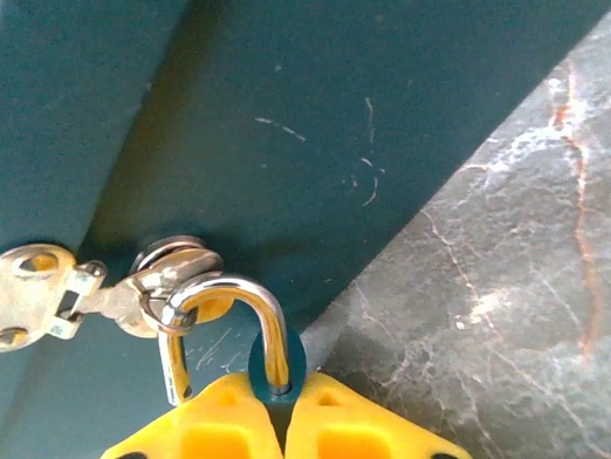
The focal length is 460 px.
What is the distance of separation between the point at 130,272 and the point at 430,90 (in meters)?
0.05

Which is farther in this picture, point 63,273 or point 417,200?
point 417,200

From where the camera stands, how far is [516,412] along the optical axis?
7.3cm

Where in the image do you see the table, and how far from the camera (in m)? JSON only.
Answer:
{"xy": [517, 341], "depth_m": 0.074}

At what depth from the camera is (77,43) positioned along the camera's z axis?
44 millimetres

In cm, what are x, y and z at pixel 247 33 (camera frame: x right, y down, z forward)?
(-0.7, -2.3, 5.3)

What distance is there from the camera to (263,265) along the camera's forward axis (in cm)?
8.5

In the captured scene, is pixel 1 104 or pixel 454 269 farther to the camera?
pixel 454 269

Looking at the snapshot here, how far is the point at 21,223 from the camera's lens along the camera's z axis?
0.06 meters

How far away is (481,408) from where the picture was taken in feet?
0.25

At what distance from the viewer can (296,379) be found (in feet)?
0.28

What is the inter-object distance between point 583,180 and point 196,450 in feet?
0.24

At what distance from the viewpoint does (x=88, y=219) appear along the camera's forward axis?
6.0 centimetres

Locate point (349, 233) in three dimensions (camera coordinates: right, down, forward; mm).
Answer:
(8, 1, 88)

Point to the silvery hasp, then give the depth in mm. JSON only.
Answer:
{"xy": [20, 306], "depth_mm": 62}

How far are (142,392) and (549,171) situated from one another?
94 millimetres

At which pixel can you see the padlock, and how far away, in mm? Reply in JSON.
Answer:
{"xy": [261, 363], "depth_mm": 87}

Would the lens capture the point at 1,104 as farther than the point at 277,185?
No

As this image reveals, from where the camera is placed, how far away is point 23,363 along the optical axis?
7.3 centimetres
